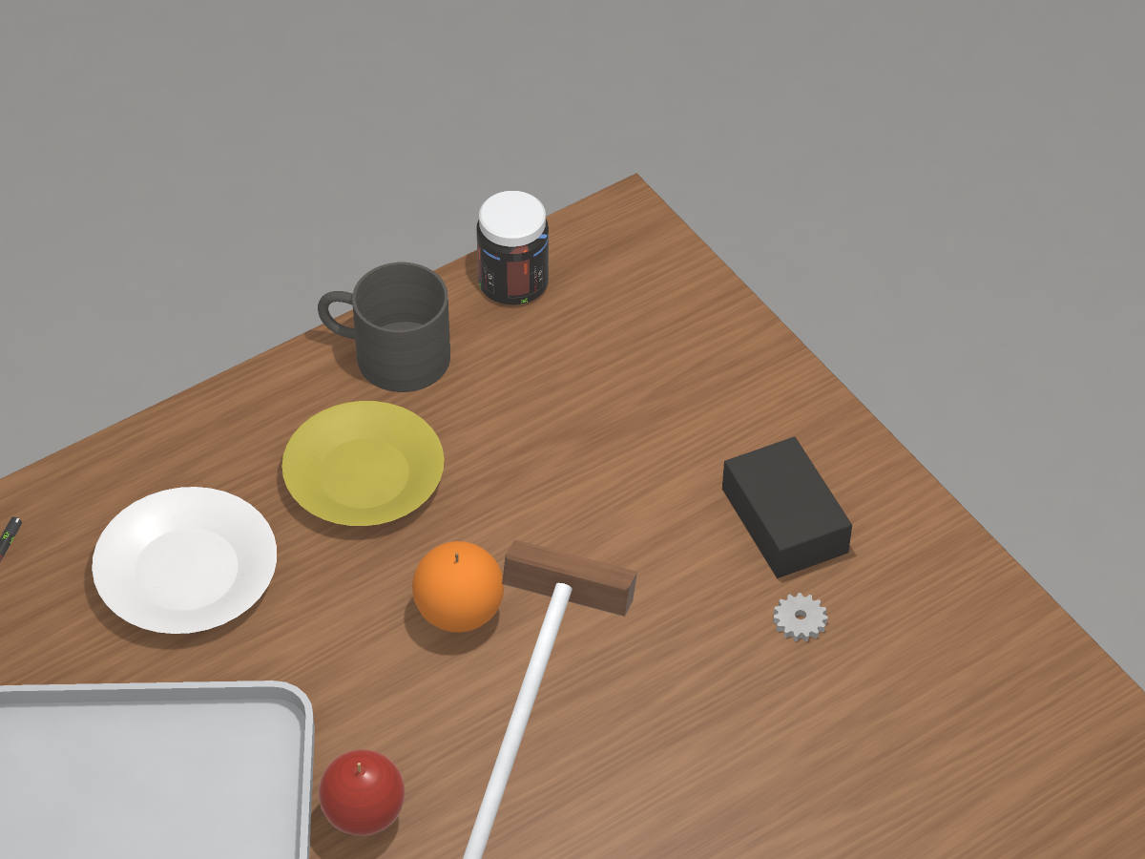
I want to know how far the jar at 512,247 is from the camera. Tell me briefly. The camera is 2.49 metres from the jar at 512,247.
For this image, determine the depth of the gear at 798,625. Tell me briefly. That's 2.31 metres.
How far into the scene is the plate at 184,560, counting from the camera? Tell me briefly. Approximately 2.35 metres.
